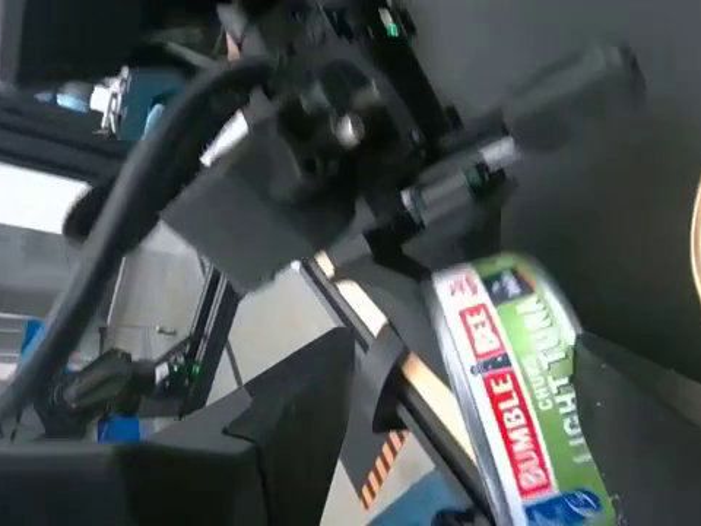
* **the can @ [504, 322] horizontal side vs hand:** Right.
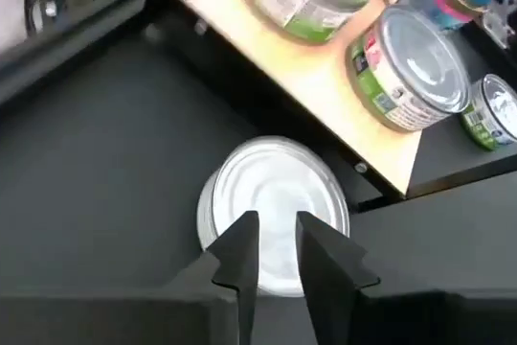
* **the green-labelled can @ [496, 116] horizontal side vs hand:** Right.
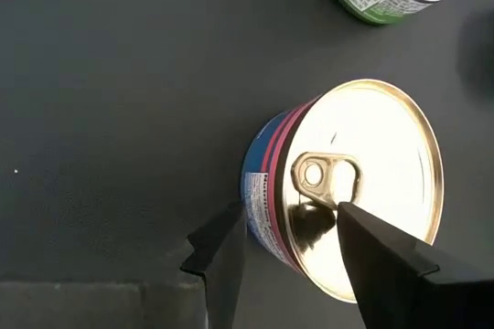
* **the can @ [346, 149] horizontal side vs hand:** Right.
